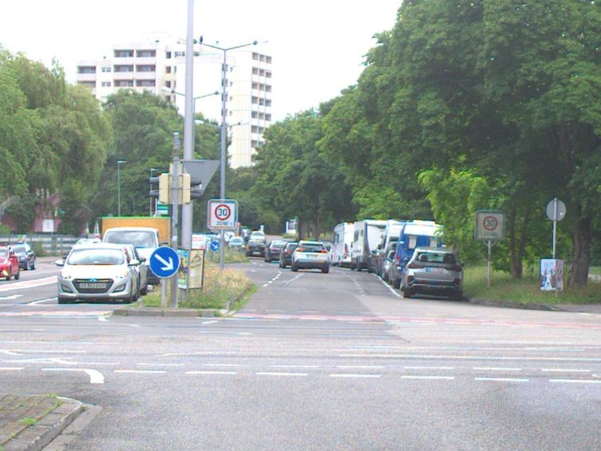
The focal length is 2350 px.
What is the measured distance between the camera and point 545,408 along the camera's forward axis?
62.0ft

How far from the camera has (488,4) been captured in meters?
66.9

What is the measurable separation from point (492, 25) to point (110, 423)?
49.6 meters

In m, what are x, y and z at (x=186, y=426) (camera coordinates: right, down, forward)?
(-0.86, 1.50, 17.67)

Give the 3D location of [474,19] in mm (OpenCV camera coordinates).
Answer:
(4976, -5850, 67476)

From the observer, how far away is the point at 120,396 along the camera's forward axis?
20.1m

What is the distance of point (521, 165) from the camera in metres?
67.7

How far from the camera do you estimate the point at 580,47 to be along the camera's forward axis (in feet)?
212

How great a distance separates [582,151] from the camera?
68.4 meters

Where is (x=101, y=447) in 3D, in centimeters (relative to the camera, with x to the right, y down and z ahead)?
(-137, 152, 1615)

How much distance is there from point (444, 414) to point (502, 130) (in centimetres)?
5327

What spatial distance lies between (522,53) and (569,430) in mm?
48508

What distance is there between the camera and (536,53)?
65.2 m

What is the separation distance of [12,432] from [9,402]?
257cm

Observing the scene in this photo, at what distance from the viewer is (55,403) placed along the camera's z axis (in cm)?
1885

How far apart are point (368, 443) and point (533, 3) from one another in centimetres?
4933

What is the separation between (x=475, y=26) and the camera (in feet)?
220
